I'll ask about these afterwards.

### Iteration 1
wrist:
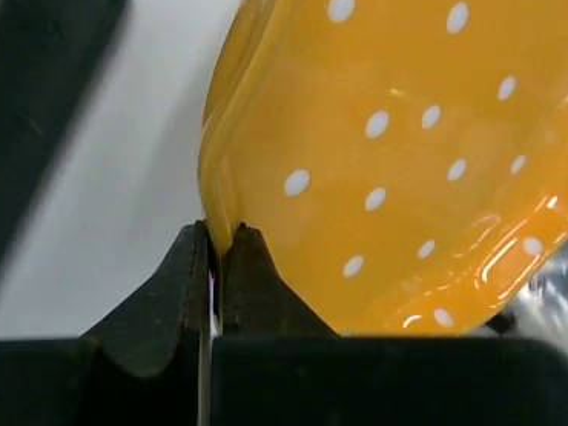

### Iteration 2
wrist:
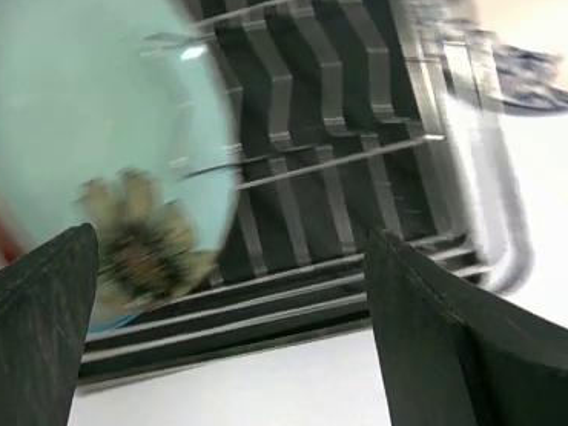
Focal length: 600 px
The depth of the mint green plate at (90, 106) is 296 mm.
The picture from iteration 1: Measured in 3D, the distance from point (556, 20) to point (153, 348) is 165 mm.
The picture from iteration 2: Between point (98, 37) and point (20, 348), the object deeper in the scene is point (98, 37).
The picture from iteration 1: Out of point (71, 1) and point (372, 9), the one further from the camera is point (71, 1).
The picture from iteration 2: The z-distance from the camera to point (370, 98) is 375 mm.
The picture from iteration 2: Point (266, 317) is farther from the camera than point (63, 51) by 119 mm.
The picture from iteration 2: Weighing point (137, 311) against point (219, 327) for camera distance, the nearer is point (137, 311).
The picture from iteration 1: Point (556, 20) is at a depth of 183 mm.
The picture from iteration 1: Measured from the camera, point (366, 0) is 143 mm away.
